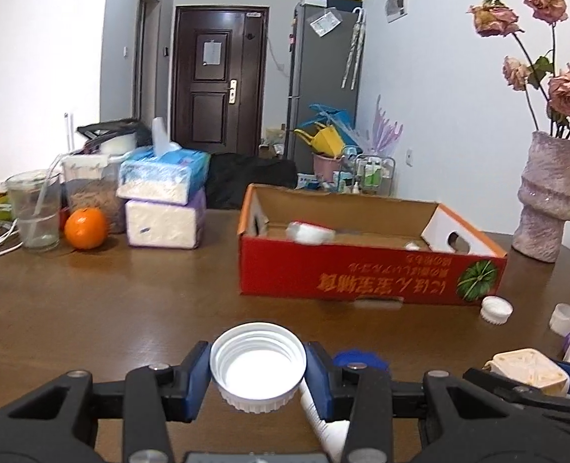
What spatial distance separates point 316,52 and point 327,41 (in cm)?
13.4

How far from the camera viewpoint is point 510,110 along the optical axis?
1.076 meters

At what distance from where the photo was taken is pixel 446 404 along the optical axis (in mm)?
77

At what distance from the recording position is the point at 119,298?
377 mm

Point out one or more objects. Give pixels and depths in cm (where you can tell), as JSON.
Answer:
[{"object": "red cardboard box", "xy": [366, 273], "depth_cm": 40.3}, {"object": "glass", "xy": [33, 210]}, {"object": "blue lid", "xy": [356, 360]}, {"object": "white bottle", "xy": [329, 428]}, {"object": "white screw cap", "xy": [258, 366], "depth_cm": 14.2}]

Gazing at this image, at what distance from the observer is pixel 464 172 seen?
1400mm

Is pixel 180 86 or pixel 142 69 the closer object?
pixel 142 69

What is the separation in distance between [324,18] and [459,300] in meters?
2.958

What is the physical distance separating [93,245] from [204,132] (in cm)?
443.9

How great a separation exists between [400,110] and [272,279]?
1987 millimetres

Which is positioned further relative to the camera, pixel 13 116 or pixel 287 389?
pixel 13 116

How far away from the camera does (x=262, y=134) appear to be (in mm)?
4697

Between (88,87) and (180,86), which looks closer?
(88,87)

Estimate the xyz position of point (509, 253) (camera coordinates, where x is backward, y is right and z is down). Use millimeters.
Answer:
(-636, 439, 35)

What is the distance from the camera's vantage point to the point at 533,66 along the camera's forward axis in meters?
0.471

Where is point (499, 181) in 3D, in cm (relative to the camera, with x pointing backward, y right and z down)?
(-116.3, 75.7, -18.7)

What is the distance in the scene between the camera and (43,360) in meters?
0.265

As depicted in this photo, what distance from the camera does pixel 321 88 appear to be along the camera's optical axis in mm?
2960
